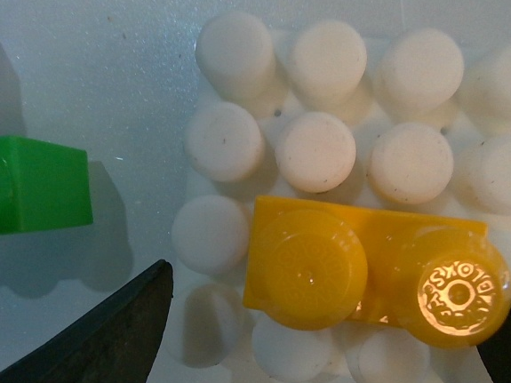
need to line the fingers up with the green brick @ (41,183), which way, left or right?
Easy: left.
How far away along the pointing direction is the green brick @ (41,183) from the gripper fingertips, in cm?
Close to 2.9 centimetres.
